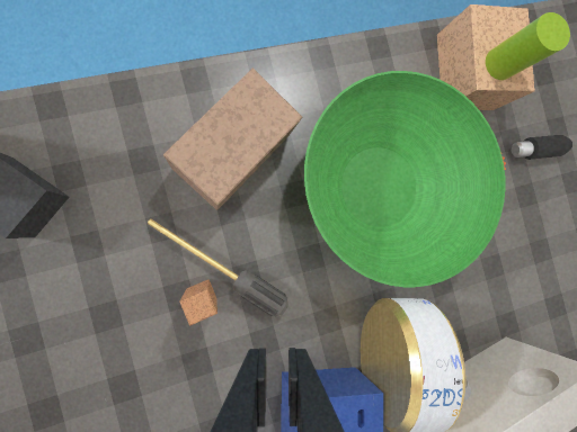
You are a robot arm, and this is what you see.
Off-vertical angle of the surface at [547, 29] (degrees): 90
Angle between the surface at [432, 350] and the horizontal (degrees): 27
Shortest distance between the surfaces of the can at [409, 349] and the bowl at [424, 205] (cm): 1.0
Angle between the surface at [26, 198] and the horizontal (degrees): 0
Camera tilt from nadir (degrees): 12
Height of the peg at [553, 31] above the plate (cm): 4.6
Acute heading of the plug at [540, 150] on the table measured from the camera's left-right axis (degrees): 7
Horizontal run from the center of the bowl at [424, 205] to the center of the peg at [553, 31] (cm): 11.9
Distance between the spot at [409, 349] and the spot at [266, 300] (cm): 9.9
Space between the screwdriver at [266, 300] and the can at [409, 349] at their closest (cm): 6.0
